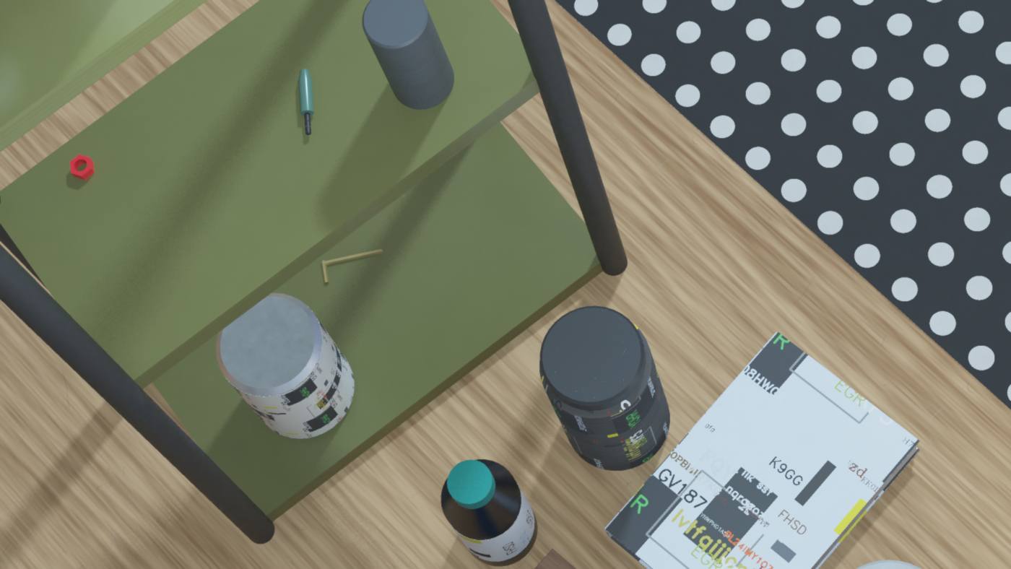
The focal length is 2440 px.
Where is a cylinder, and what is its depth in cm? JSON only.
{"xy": [409, 51], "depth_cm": 139.2}
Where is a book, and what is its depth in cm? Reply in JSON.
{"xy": [767, 472], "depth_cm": 167.2}
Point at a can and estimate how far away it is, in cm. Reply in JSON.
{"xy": [287, 367], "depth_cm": 164.2}
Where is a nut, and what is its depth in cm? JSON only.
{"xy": [79, 162], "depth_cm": 148.6}
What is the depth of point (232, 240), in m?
1.46
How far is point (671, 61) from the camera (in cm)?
249.6
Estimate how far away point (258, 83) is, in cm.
148.9
